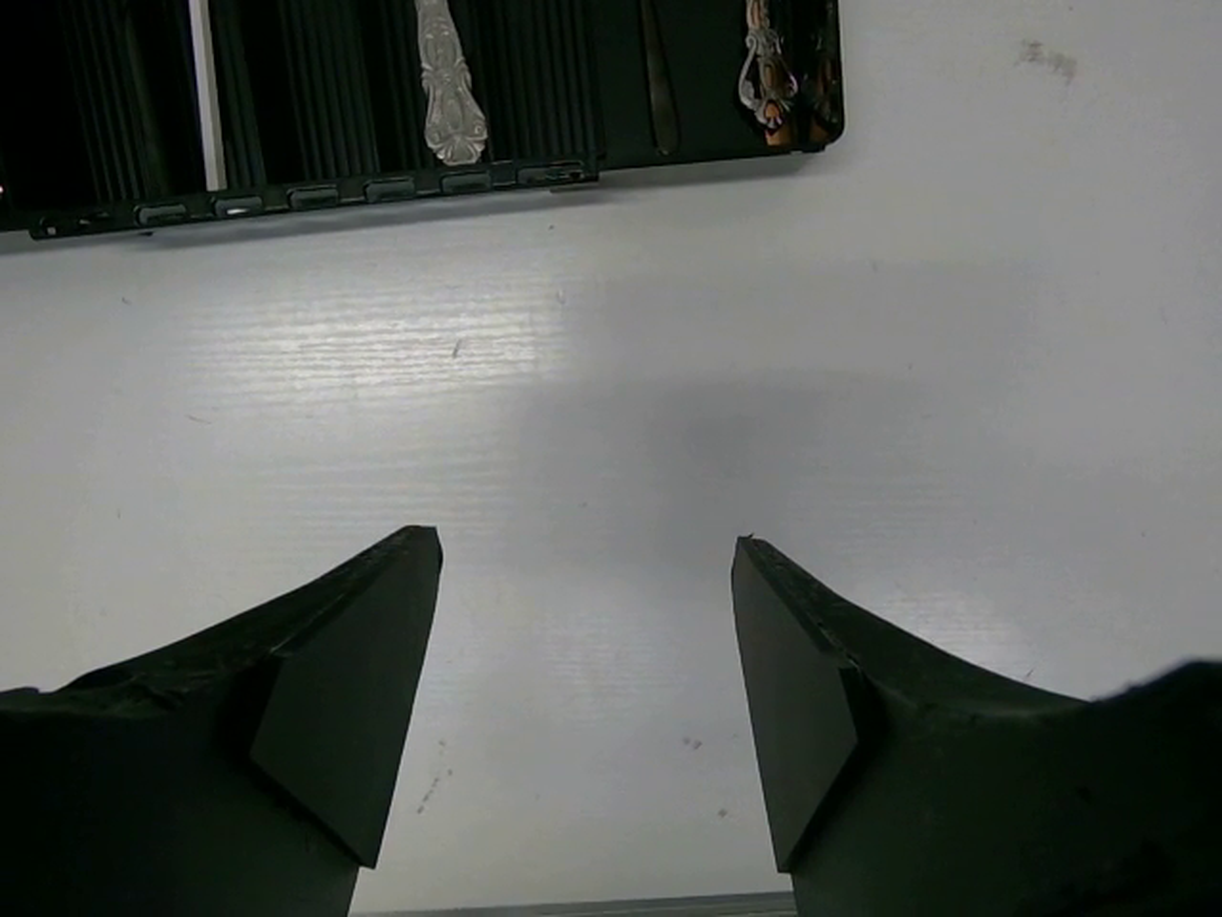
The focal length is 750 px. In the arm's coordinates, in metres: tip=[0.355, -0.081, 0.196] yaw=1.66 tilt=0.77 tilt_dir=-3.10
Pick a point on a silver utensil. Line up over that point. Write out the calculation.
Silver utensil: at (455, 125)
Going straight down, the gripper lands at: (577, 455)
Error right in the image ≈ -0.050 m
Error up in the image ≈ 0.134 m
Image right, in the arm's axes = (cos(yaw), sin(yaw)) = (cos(1.66), sin(1.66)) = (-0.089, 0.996)
Image up, in the arm's axes = (-sin(yaw), cos(yaw)) = (-0.996, -0.089)
Move = error right · image right + error up · image up = -0.050 · (-0.089, 0.996) + 0.134 · (-0.996, -0.089) = (-0.129, -0.062) m
Goal = tip + move = (0.355, -0.081) + (-0.129, -0.062) = (0.226, -0.143) m
Distance to move = √((-0.129)² + (-0.062)²) = 0.143 m
Lined up before moving (within 0.02 m)? 0.143 ≥ 0.02, so no
